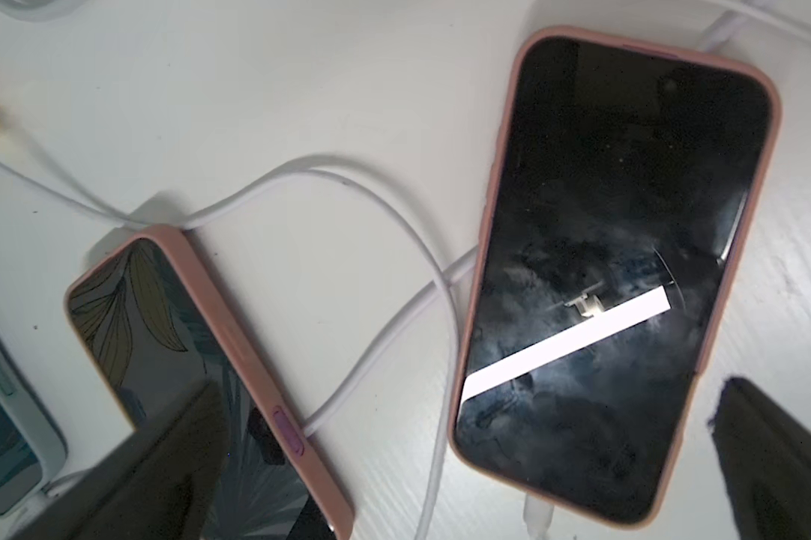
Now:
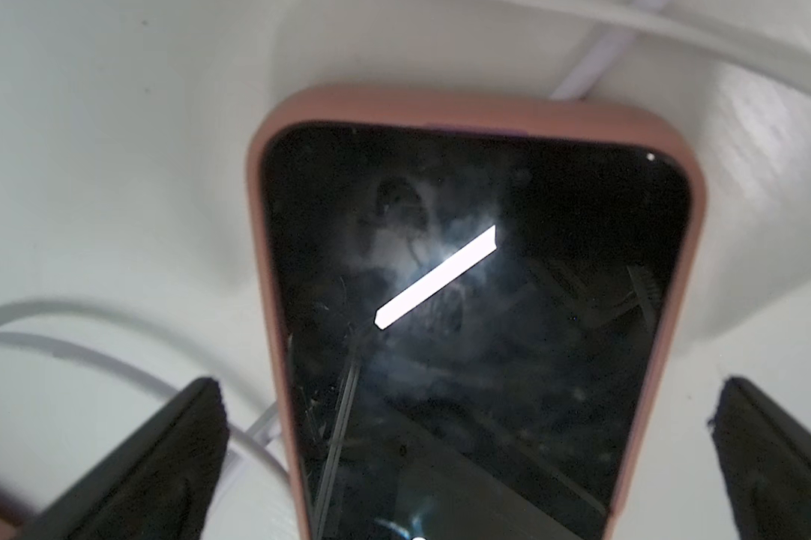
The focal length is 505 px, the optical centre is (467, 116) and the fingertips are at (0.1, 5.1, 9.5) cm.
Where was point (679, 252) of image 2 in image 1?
[763, 148]
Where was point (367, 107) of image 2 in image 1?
[589, 34]
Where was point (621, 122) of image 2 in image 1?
[735, 62]
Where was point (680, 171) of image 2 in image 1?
[767, 95]
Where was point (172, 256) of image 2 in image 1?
[431, 137]
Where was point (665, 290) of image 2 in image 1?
[752, 175]
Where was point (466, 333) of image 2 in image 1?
[617, 190]
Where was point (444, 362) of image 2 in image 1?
[598, 212]
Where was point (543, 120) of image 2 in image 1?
[689, 54]
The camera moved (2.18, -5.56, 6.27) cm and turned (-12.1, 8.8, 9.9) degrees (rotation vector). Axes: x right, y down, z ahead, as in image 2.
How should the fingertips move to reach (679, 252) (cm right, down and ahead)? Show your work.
Match in image 1: (763, 148)
Lens distortion: small
Without the rotation = (763, 148) rotated by (12.1, -8.8, -9.9) degrees = (663, 0)
Shift in y = 0 - 252 = -252 px
Pixels from centre = 0 - 116 = -116 px
Depth = (focal length × move down - pixels from centre × move ahead) / shift = (505 × (-5.56) - (-116) × 6.27) / (-252) = (-2807.8 - (-727.32)) / (-252) = -2080.48 / (-252) = 8.3 cm
Right of the camera = (x - centre x) × depth / focal length = (679 - 467) × 8.3 / 505 = 3.5 cm
Down from the camera = (y - centre y) × depth / focal length = (252 - 116) × 8.3 / 505 = 2.2 cm
From the fingertips = (right, down, depth) - fingertips = (3.5, 2.2, 8.3) - (0.1, 5.1, 9.5) = (3.4, -2.9, -1.2) cm
Between the fingers? no
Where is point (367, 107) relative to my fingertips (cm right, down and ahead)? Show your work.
Match in image 1: (589, 34)
Lens distortion: small
Without the rotation = (589, 34) rotated by (12.1, -8.8, -9.9) degrees = (489, -92)
Shift in y = -92 - 107 = -199 px
Pixels from centre = -92 - 116 = -208 px
Depth = (focal length × move down - pixels from centre × move ahead) / shift = (505 × (-5.56) - (-208) × 6.27) / (-199) = (-2807.8 - (-1304.16)) / (-199) = -1503.64 / (-199) = 7.6 cm
Right of the camera = (x - centre x) × depth / focal length = (367 - 467) × 7.6 / 505 = -1.5 cm
Down from the camera = (y - centre y) × depth / focal length = (107 - 116) × 7.6 / 505 = -0.1 cm
From the fingertips = (right, down, depth) - fingertips = (-1.5, -0.1, 7.6) - (0.1, 5.1, 9.5) = (-1.6, -5.2, -1.9) cm
Between the fingers? no
